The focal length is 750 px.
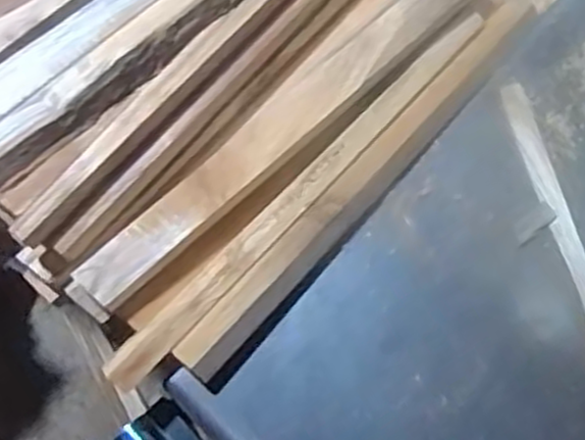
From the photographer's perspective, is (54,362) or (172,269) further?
(54,362)

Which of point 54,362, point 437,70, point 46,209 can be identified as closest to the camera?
point 46,209

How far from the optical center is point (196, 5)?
674 mm

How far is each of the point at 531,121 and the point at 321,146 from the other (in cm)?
20.5

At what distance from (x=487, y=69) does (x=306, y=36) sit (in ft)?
0.596

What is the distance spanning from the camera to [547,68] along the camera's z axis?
716 mm

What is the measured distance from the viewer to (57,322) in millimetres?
1546

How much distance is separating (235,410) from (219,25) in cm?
33.5

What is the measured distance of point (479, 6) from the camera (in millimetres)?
750

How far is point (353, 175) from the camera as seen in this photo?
0.689 metres

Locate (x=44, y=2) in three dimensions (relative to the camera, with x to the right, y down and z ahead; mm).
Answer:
(-209, -188, 684)

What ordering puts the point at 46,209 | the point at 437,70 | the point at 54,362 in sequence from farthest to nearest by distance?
the point at 54,362, the point at 437,70, the point at 46,209

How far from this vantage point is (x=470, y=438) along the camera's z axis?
0.619m

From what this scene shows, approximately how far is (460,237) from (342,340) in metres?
0.141

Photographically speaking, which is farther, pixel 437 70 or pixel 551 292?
pixel 437 70

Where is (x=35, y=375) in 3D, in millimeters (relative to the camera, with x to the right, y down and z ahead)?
(-471, 288, 1532)

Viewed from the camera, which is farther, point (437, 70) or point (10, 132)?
point (437, 70)

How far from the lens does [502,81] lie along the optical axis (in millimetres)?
714

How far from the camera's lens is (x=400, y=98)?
0.700 m

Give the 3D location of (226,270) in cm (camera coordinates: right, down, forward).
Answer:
(-5.3, 4.2, 66.5)

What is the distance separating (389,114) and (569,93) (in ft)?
0.599

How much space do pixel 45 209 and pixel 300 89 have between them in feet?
0.768

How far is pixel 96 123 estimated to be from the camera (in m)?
0.661
